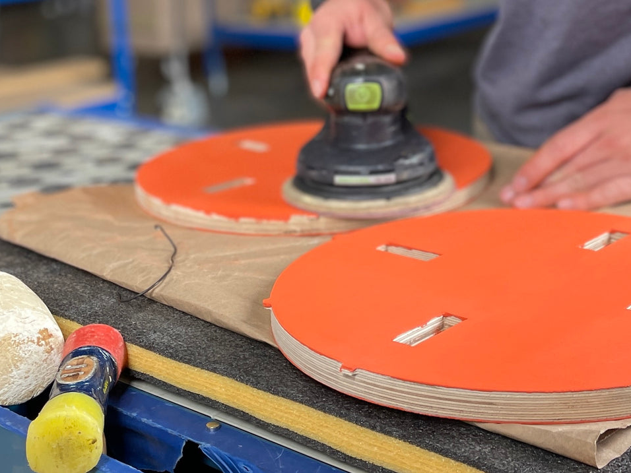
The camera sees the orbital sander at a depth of 4.4 feet.
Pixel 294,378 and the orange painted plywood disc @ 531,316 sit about 0.6 feet from each other.
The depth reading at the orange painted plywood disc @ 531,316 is 3.5 feet.
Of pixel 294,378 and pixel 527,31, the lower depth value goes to pixel 294,378.
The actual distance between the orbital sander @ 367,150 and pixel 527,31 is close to 1.1 feet.
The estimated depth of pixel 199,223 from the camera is 4.3 feet.
